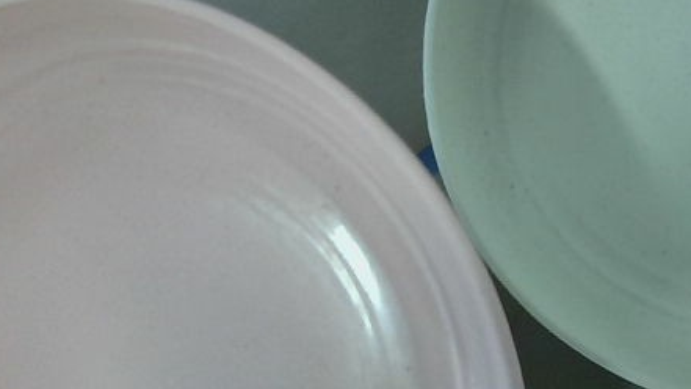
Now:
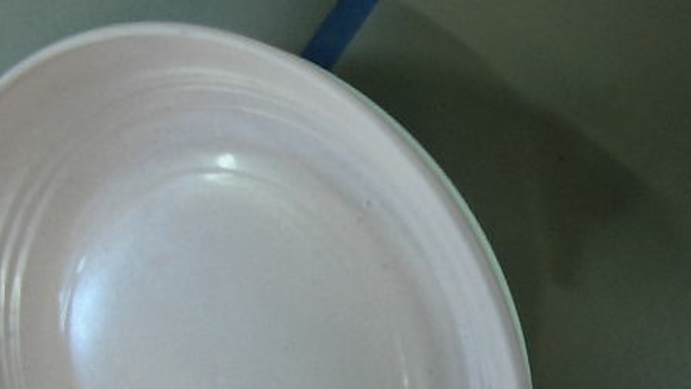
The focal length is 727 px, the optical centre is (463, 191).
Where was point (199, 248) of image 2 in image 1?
out of view
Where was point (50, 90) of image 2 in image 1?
out of view
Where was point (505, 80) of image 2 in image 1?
out of view
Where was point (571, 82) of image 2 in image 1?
out of view
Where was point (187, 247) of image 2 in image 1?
out of view
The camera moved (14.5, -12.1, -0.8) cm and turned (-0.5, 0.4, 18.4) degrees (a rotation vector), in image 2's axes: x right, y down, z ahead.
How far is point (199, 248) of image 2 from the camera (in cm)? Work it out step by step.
In image 1: out of view, so can't triangulate
Depth ~ 21.5 cm
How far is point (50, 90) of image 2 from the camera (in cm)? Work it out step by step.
In image 1: out of view, so can't triangulate
Depth ~ 19.6 cm
